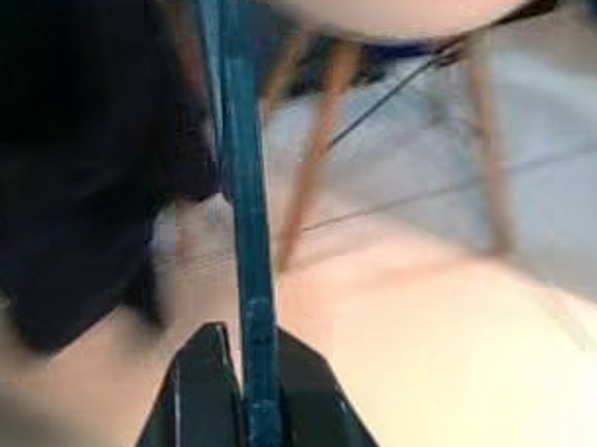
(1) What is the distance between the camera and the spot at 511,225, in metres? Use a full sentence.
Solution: Measured from the camera, the spot at 511,225 is 1.211 metres away.
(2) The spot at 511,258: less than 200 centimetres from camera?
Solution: Yes.
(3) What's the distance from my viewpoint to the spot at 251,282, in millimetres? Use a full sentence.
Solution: In camera coordinates, the spot at 251,282 has a depth of 92 millimetres.
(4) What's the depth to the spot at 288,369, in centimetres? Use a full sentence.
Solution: The spot at 288,369 sits 8.8 centimetres from the camera.
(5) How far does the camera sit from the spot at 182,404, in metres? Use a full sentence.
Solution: The spot at 182,404 appears at a camera distance of 0.085 metres.
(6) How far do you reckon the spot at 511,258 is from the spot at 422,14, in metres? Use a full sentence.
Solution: A string stretched from the spot at 511,258 to the spot at 422,14 would measure 0.440 metres.
